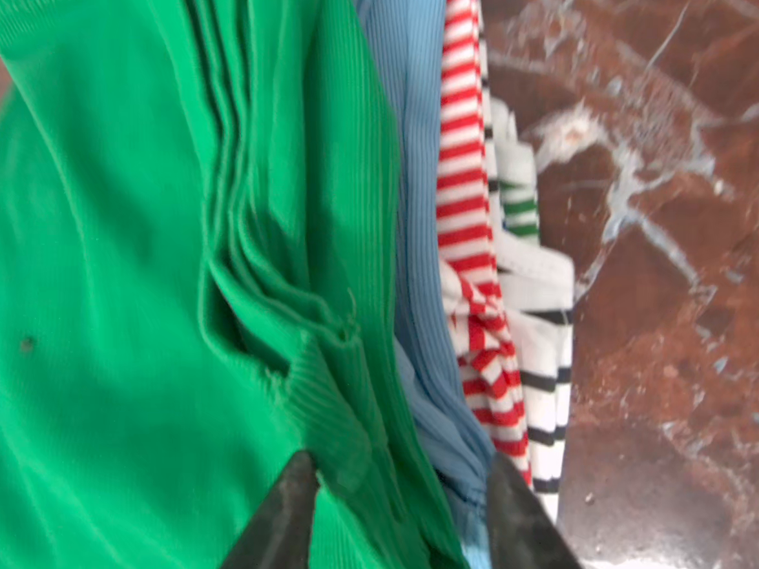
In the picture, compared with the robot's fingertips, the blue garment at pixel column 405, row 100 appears higher.
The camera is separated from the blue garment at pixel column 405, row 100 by 14.9 centimetres.
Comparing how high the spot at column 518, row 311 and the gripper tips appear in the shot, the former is higher.
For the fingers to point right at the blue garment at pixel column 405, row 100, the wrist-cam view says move up.
